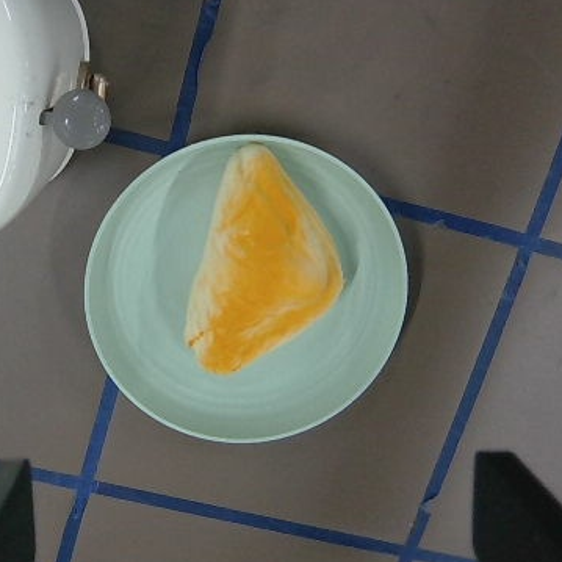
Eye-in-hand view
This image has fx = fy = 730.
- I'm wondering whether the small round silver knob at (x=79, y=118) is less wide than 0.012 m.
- no
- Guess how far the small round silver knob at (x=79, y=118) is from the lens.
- 0.29 m
